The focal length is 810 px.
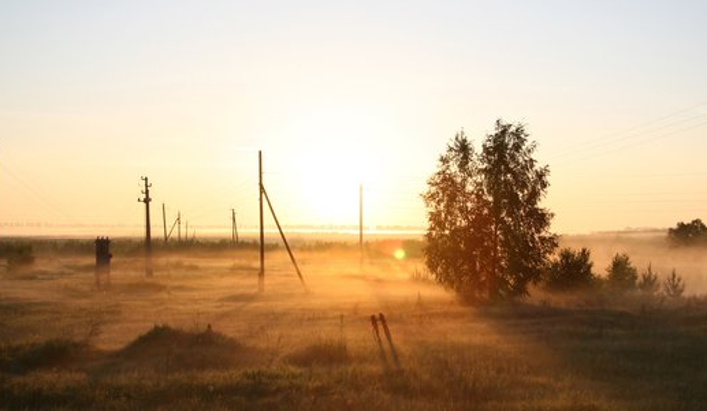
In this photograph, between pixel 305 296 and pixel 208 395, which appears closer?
pixel 208 395

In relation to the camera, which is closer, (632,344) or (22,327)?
(632,344)

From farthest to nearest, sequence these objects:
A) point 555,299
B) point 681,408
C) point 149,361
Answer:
point 555,299 > point 149,361 > point 681,408

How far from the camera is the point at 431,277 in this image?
2555 inches

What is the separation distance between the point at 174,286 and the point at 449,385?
4155 centimetres

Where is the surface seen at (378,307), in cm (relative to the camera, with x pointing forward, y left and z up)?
(3507, -106, -442)

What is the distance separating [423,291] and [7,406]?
40217mm

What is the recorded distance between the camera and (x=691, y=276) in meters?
72.2

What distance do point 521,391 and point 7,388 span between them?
376 inches

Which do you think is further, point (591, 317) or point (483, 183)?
point (483, 183)

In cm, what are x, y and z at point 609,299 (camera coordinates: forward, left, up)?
(3776, -1194, -441)

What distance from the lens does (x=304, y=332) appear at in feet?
83.2

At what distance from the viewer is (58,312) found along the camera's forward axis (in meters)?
33.5

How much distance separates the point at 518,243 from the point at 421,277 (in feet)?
85.3

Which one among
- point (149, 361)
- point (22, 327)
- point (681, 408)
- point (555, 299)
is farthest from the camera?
point (555, 299)

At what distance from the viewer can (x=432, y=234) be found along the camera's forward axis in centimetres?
4108

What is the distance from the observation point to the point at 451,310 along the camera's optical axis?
33060mm

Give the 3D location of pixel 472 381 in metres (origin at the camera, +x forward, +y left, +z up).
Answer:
(15.50, -2.27, -3.37)

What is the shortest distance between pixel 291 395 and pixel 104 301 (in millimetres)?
28928

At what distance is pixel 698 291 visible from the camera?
58009 millimetres

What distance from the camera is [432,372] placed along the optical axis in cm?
1687

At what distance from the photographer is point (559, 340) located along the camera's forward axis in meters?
23.3

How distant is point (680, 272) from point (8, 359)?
6998 cm
